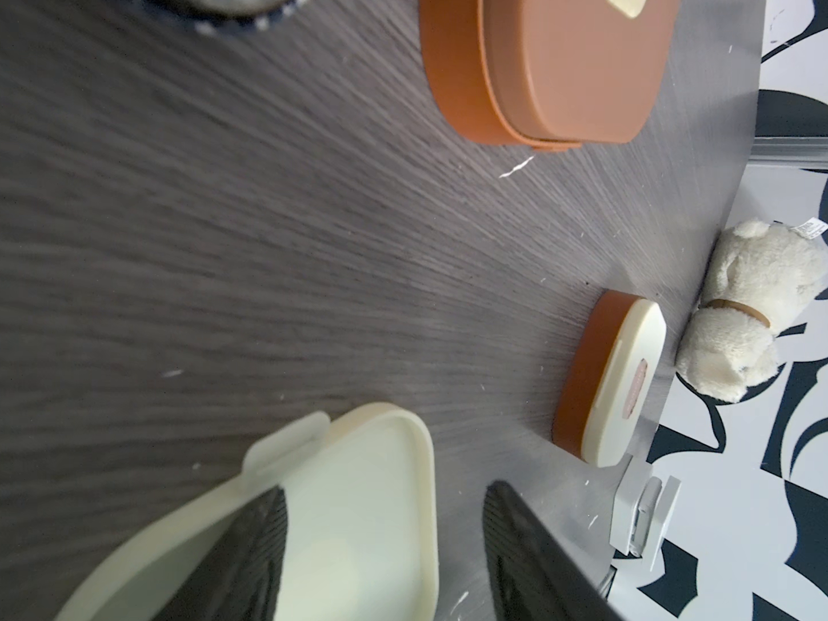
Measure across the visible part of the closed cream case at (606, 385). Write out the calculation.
Real size ~ 10.1 cm
Endpoints: (580, 459), (638, 296)
Apparent size = sqrt((638 - 580)**2 + (459 - 296)**2) = 173 px
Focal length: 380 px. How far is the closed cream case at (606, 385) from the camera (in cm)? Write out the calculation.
Distance from the camera = focal length * real size / apparent size = 380 * 10.1 / 173 = 22.2 cm
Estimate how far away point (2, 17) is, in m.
0.05
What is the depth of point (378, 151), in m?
0.09
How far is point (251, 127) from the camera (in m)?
0.07
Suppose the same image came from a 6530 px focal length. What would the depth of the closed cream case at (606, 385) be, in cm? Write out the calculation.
Distance from the camera = focal length * real size / apparent size = 6530 * 10.1 / 173 = 381.2 cm
